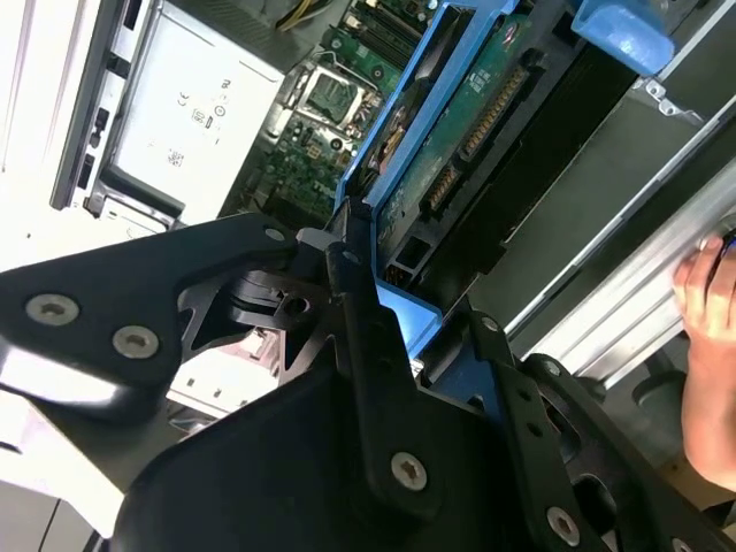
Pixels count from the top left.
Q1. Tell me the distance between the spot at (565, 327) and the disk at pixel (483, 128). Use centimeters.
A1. 52.0 cm

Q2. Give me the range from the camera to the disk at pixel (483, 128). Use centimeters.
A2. 11.4 cm

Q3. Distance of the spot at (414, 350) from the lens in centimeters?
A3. 13.3 cm

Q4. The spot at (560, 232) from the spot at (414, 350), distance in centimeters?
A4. 28.3 cm

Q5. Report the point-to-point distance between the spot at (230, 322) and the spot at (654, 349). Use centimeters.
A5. 63.6 cm

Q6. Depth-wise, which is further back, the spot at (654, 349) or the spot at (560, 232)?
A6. the spot at (654, 349)

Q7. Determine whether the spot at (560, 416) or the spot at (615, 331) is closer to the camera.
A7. the spot at (560, 416)

